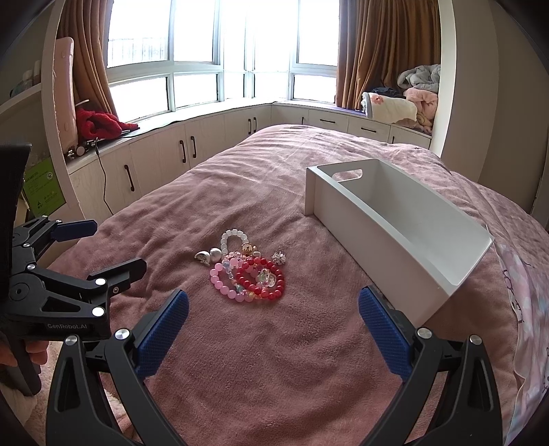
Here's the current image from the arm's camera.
Given 28 inches, is the point at x=218, y=132 nearer the camera than that? -> No.
Say the depth of the point at x=152, y=328. -> Looking through the camera, the point at x=152, y=328 is about 2.9 inches away.
what is distance between the point at x=327, y=61 and the point at x=189, y=276 -> The segment joining the point at x=327, y=61 and the point at x=189, y=276 has a length of 97.3 inches.
Note to self: check how much farther the point at x=327, y=61 is from the camera than the point at x=221, y=236. -> The depth of the point at x=327, y=61 minus the depth of the point at x=221, y=236 comes out to 54.0 inches.
Say which is more distant from the camera: the point at x=284, y=77 or the point at x=324, y=134. -> Between the point at x=284, y=77 and the point at x=324, y=134, the greater distance from the camera belongs to the point at x=284, y=77.
I need the actual distance from the point at x=152, y=328 to the point at x=221, y=236, not the on-screen one. -> In the real scene, the point at x=152, y=328 and the point at x=221, y=236 are separated by 11.0 inches, point to point.
Quick sanity check: the point at x=189, y=276 more than 20 inches out from the camera? -> No.
